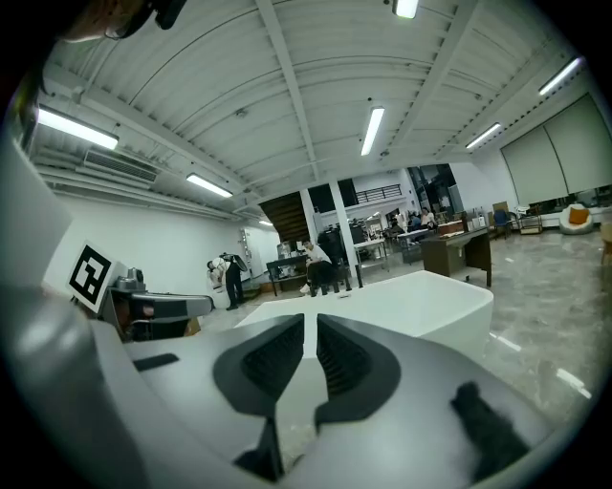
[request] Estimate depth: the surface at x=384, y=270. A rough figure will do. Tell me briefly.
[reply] Roughly 346 cm.
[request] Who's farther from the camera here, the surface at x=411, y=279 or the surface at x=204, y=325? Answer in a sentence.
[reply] The surface at x=204, y=325 lies farther out.
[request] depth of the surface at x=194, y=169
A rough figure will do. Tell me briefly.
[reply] 220 cm from the camera.
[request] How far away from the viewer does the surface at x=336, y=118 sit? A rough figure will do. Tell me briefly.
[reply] Roughly 194 cm from the viewpoint.
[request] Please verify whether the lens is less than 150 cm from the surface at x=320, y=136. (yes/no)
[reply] no
